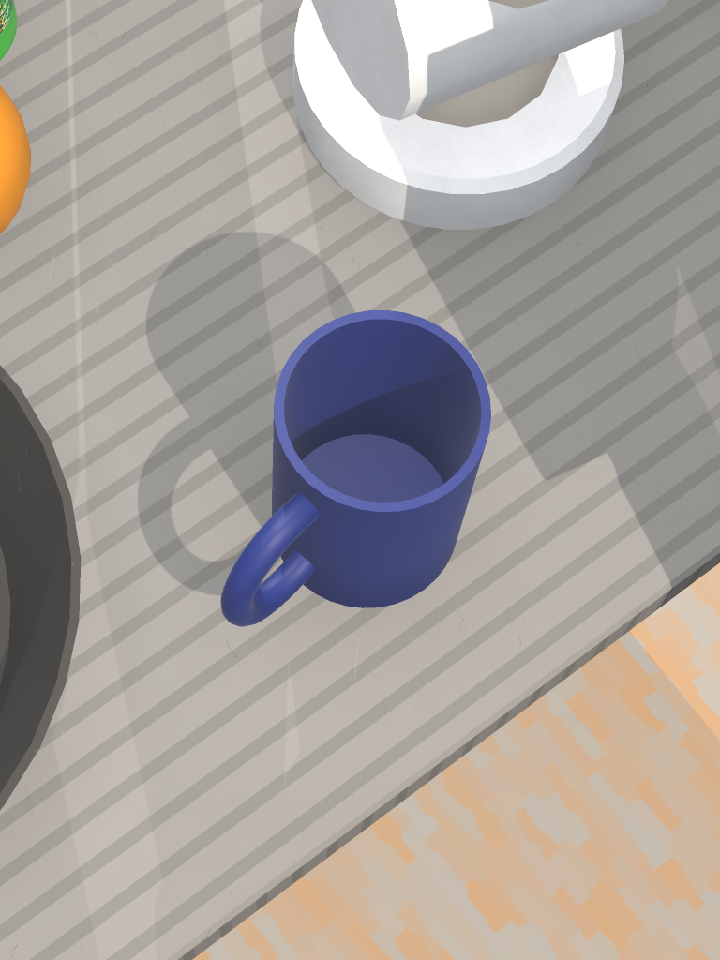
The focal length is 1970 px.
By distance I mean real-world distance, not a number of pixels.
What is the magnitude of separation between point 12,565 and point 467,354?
0.176m

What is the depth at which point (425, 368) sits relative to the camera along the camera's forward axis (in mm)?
627

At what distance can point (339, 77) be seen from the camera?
705 mm

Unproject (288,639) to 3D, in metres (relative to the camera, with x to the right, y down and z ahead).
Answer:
(-0.024, 0.054, 0.669)

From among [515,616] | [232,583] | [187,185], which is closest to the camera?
[232,583]

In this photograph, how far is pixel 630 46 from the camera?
0.756m

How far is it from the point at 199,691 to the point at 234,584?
0.253ft

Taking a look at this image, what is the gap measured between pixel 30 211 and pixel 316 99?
0.369 feet

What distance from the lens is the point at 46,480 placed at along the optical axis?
64.2cm

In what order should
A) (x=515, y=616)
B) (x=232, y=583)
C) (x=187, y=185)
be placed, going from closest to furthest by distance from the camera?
(x=232, y=583) → (x=515, y=616) → (x=187, y=185)

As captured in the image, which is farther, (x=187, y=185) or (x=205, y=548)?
(x=187, y=185)

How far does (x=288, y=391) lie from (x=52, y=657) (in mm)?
115

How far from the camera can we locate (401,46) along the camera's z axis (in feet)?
2.016

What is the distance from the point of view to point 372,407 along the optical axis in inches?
26.31

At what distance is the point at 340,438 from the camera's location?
0.691 m

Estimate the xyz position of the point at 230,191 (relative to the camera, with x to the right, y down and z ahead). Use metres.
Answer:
(-0.048, -0.106, 0.726)

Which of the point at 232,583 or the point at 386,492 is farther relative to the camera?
the point at 386,492

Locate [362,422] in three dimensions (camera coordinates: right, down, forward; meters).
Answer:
(0.001, -0.020, 0.681)

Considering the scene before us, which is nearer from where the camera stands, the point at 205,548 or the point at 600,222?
the point at 205,548

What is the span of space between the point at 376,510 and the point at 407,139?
17.5cm

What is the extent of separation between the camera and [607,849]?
1.352 m

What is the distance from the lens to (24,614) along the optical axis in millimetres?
653

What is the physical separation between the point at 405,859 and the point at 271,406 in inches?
27.85
